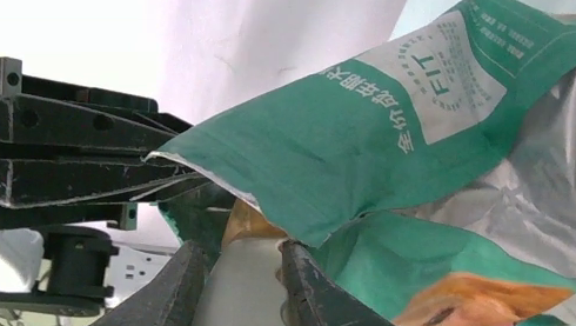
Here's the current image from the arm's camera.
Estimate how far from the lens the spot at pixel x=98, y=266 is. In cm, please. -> The spot at pixel x=98, y=266 sits 54.5 cm from the camera.
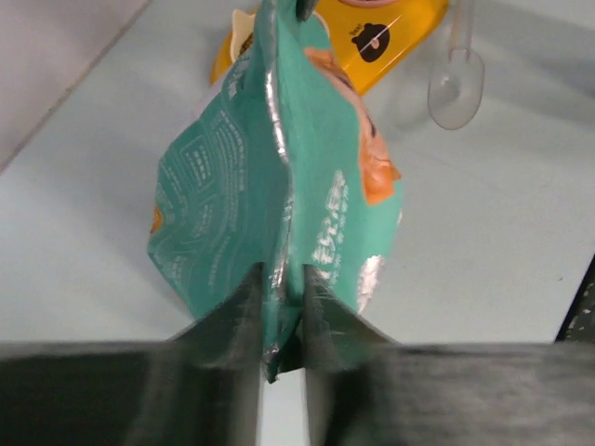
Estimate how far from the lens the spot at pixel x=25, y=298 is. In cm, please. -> The spot at pixel x=25, y=298 sits 48.9 cm from the camera.
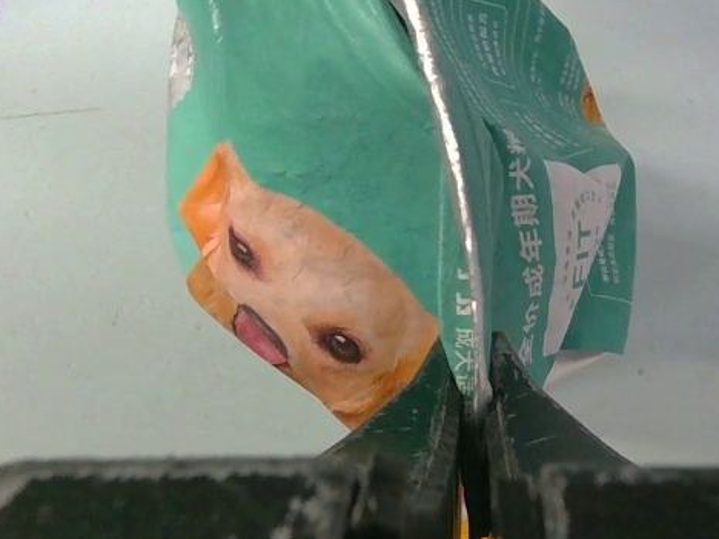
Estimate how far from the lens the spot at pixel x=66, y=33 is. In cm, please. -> The spot at pixel x=66, y=33 sits 45.2 cm from the camera.
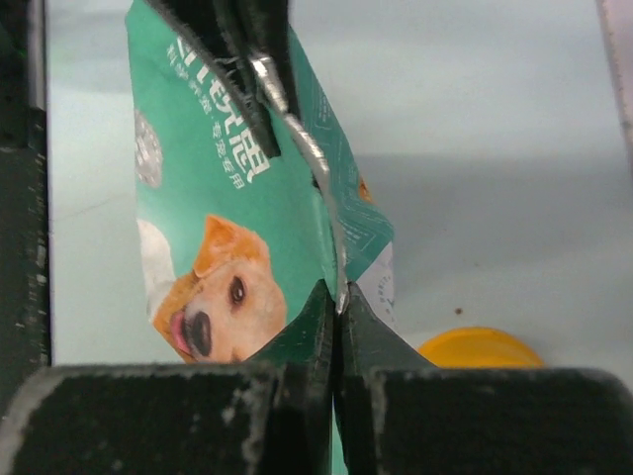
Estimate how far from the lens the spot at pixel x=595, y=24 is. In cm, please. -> The spot at pixel x=595, y=24 sits 57.9 cm from the camera.
